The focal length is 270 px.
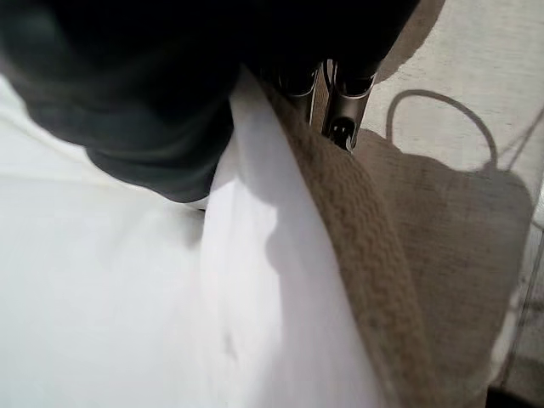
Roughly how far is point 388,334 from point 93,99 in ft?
0.30

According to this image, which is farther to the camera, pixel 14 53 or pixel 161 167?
pixel 161 167

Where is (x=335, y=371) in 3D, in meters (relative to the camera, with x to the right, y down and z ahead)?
(0.019, 0.040, 0.069)

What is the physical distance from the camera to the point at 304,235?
0.236ft

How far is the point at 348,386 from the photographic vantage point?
0.216ft

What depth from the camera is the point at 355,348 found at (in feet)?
0.21

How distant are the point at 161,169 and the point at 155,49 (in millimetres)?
33

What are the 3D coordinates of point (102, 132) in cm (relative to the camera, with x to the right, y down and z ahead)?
(-4.0, -2.2, 6.8)

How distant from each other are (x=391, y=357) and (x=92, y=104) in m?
0.09

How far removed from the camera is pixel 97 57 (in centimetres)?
5.1

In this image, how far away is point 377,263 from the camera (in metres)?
0.08

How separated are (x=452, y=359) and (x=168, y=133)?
0.20 m

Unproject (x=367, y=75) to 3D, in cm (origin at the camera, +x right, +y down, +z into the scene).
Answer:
(3.9, -5.1, 9.7)

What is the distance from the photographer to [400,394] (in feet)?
0.21

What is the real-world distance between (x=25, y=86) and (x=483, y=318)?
0.825 feet

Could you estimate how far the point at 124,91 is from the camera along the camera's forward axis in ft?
0.19

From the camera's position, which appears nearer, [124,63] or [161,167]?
[124,63]

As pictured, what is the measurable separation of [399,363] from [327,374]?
0.060 ft

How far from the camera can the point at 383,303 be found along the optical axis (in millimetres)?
72

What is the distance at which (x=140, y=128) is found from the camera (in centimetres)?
6.6
